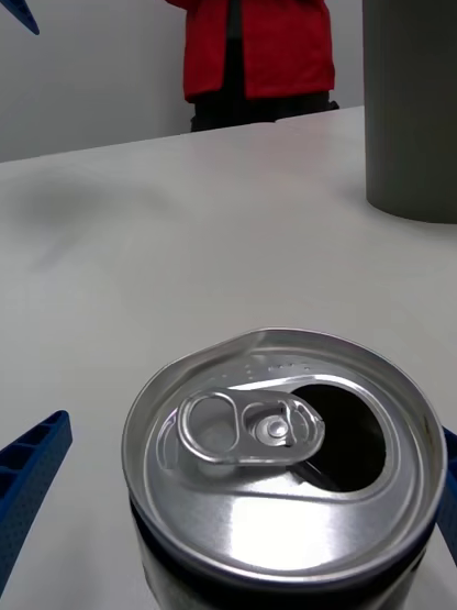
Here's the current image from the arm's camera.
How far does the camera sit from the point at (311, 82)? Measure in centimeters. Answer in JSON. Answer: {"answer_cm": 100.6}
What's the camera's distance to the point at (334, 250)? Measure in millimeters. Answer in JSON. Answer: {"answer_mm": 369}
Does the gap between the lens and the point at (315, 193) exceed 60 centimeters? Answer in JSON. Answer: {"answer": false}
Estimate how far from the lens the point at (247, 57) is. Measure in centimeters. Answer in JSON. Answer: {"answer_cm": 95.9}
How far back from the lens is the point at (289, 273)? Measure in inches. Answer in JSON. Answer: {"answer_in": 13.3}
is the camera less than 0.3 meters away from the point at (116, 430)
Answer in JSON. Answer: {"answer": true}
